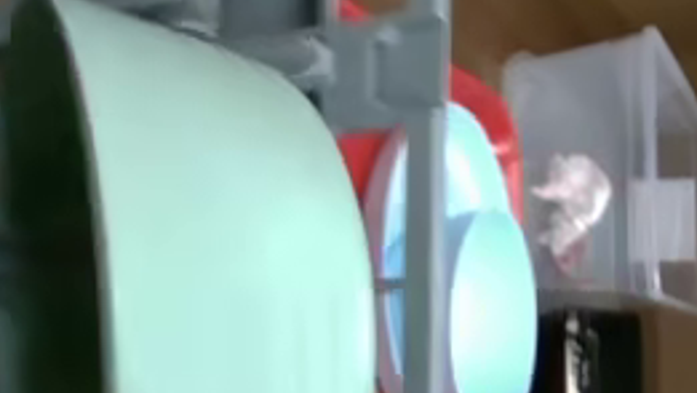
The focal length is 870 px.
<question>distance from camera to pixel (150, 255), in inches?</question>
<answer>4.6 in</answer>
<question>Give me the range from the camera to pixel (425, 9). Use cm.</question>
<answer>26.8 cm</answer>
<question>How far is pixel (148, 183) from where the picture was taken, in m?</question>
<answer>0.119 m</answer>
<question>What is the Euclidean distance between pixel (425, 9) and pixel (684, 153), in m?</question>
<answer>0.640 m</answer>
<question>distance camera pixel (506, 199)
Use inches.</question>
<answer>21.4 in</answer>
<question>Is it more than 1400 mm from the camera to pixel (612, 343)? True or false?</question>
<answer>false</answer>
